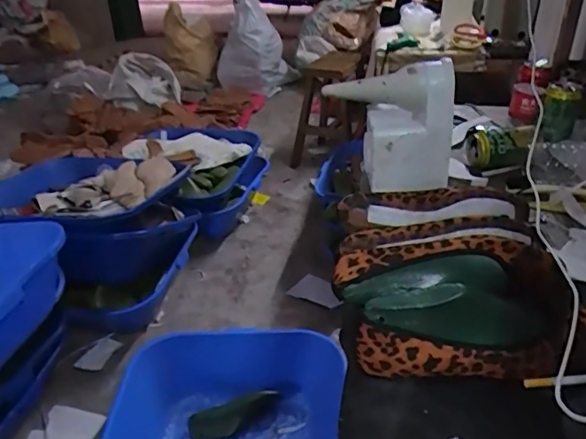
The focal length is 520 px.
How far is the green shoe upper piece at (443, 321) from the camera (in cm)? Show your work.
Endpoints: (342, 296), (545, 318)
True size ~ 20.7 cm
Apparent size = sqrt((545 - 342)**2 + (318 - 296)**2) = 204 px
Depth = focal length * true size / apparent size = 520 * 20.7 / 204 = 52.8 cm
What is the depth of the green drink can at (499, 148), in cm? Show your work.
Endpoints: (466, 143), (532, 139)
True size ~ 11.1 cm
Apparent size = sqrt((532 - 466)**2 + (143 - 139)**2) = 66 px
Depth = focal length * true size / apparent size = 520 * 11.1 / 66 = 87.5 cm
